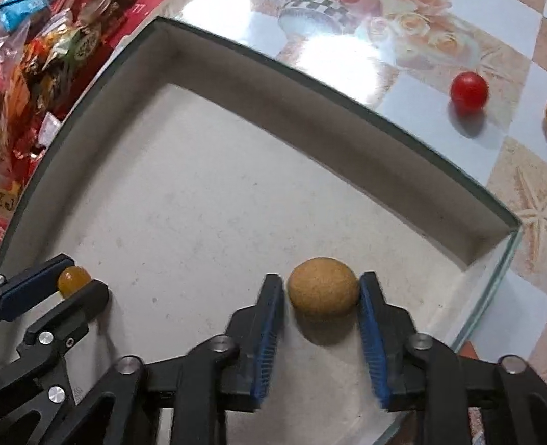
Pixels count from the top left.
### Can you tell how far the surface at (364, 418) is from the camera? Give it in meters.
Approx. 0.114 meters

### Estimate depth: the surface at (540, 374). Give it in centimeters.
Approx. 10.0 centimeters

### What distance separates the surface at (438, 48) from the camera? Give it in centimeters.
Approx. 14.0 centimeters

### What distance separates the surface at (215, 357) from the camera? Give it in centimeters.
Approx. 7.2 centimeters

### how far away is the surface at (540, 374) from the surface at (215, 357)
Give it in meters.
Approx. 0.153 meters

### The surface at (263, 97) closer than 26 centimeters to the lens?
Yes

